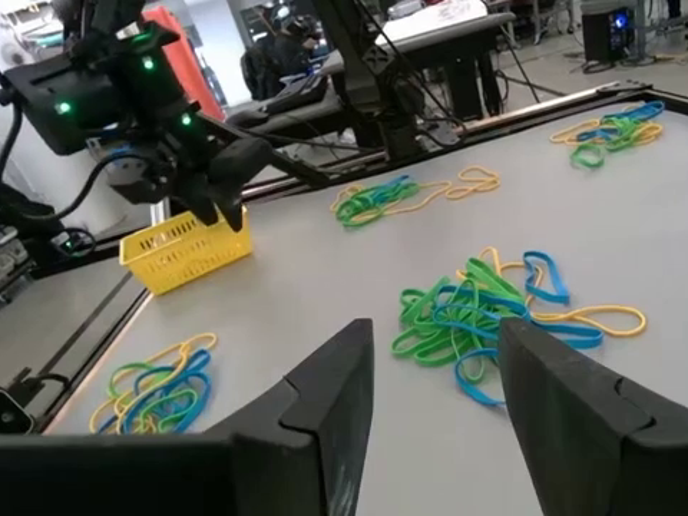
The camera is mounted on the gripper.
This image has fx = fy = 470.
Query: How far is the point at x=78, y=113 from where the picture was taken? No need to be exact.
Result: 43 cm
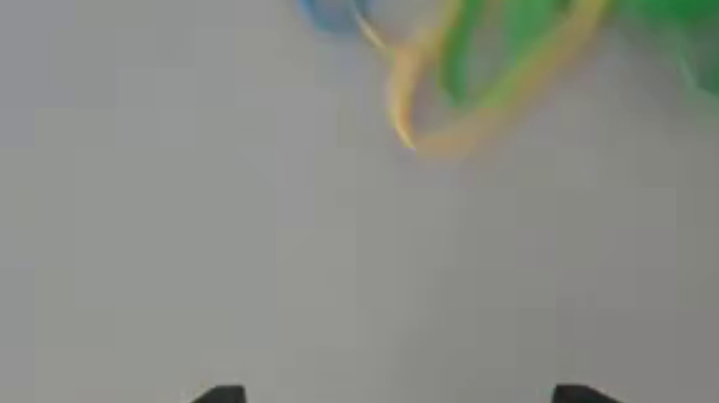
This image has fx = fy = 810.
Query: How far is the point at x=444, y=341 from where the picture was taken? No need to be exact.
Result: 25 cm
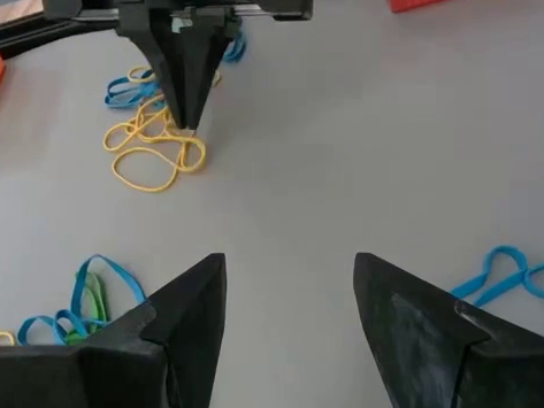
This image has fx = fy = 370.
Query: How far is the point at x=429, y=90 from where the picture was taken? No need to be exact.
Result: 29 cm
